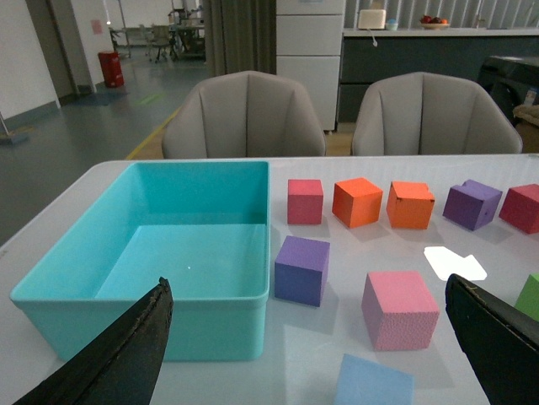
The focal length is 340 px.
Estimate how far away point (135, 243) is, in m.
0.537
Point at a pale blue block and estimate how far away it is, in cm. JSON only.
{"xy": [367, 383], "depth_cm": 27.1}
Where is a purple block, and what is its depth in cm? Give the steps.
Location: (301, 261)
Edge pixels: (294, 301), (307, 239)
Size in the image = sqrt((307 - 294)^2 + (301 - 239)^2) = 63 px
Actual size ≈ 8.0 cm
Depth = focal length * actual size / size in the image = 340 * 8.0 / 63 = 43.2 cm
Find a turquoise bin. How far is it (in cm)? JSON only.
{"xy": [186, 223], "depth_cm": 58.6}
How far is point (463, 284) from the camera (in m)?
0.092
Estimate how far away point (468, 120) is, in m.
0.978
